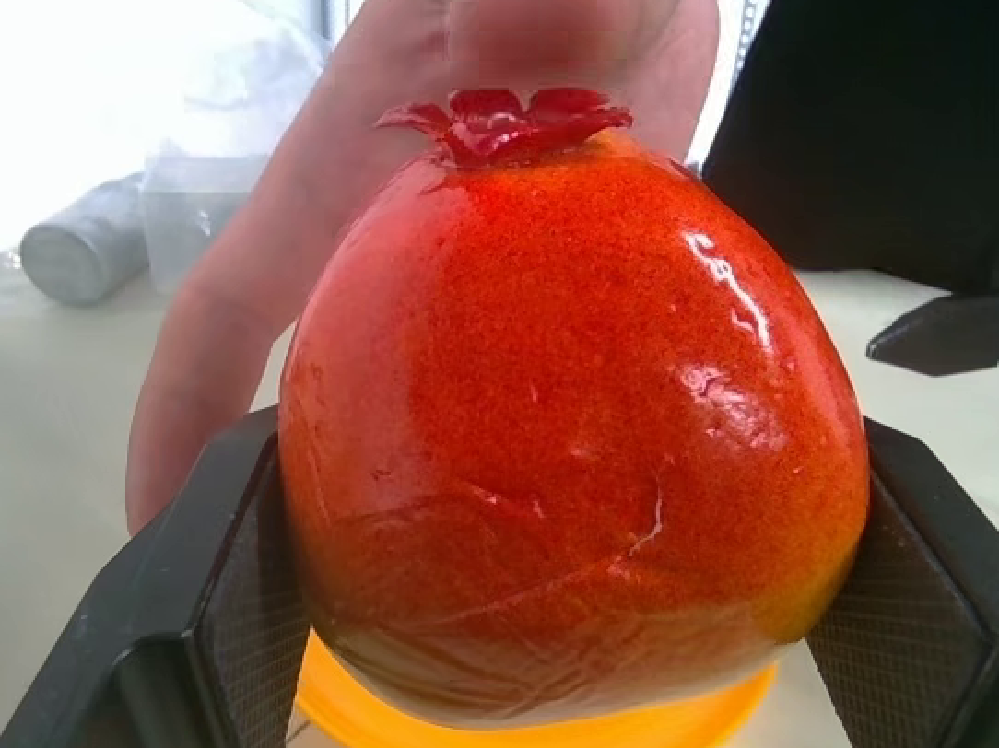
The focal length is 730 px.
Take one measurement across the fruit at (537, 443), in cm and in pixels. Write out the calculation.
Actual size ≈ 5.8 cm
Opposite edges: (281, 449), (865, 437)
Size in the image = √((865 - 281)² + (449 - 437)²) = 584 px
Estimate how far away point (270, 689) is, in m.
0.071
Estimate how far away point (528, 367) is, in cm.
6.5
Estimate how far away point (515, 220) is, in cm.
6.9
